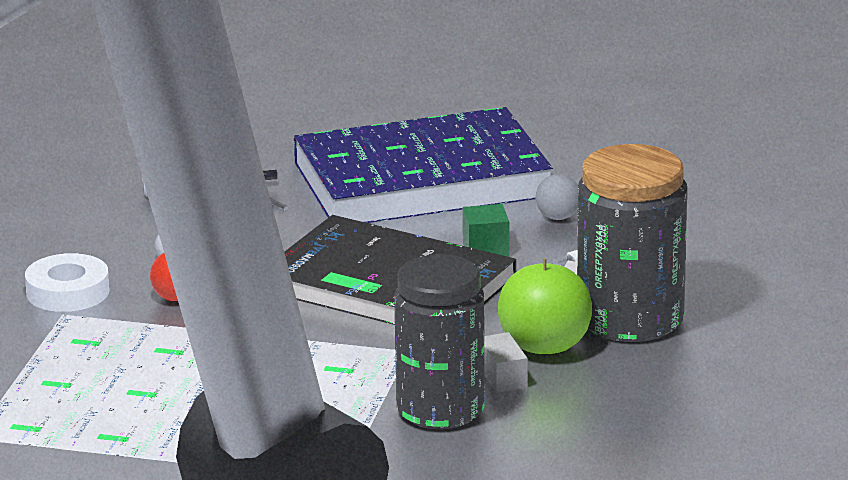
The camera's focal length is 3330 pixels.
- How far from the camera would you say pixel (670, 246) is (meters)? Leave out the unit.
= 2.68
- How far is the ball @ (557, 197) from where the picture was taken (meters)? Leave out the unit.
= 2.89
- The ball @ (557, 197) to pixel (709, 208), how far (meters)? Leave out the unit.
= 0.14
